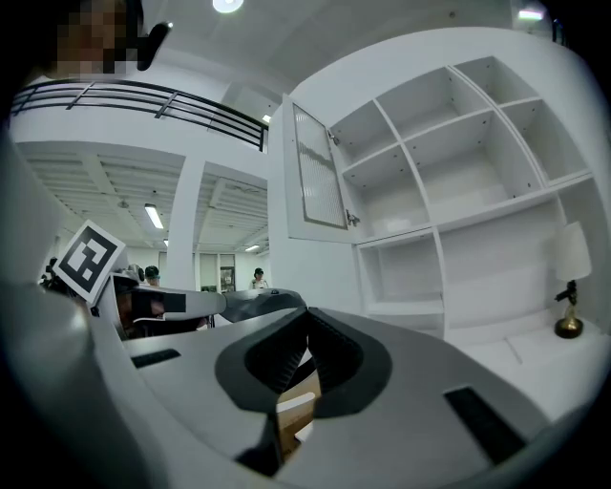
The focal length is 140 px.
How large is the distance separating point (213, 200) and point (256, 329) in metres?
2.698

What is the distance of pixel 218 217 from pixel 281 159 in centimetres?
228.3

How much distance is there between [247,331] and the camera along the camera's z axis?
6.9 centimetres

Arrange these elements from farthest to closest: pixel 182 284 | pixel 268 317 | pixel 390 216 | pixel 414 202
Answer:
1. pixel 182 284
2. pixel 390 216
3. pixel 414 202
4. pixel 268 317

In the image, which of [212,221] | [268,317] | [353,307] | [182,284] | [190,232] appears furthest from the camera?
[212,221]

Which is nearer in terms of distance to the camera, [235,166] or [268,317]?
[268,317]

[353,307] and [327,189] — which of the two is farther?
[353,307]

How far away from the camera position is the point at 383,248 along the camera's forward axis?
66.9 centimetres

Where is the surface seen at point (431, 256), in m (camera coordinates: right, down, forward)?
(0.538, 0.069, 0.512)

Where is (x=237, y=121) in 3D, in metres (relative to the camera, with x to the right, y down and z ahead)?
(-1.153, -1.958, 1.840)

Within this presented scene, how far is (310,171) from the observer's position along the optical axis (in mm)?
440

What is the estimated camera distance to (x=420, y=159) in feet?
1.577

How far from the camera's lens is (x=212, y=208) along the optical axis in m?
2.470

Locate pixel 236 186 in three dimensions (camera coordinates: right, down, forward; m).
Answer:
(-1.120, -0.850, 2.070)

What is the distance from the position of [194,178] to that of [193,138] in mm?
562

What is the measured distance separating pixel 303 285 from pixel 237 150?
5.866ft

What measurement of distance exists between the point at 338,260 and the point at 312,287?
313 mm

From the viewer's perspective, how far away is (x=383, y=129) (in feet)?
2.123

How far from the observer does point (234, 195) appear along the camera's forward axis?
229.0cm

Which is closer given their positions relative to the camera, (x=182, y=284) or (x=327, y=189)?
(x=327, y=189)

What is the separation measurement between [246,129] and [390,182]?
2.506 m

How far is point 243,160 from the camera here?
1.609 m

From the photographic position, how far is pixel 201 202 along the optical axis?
87.17 inches
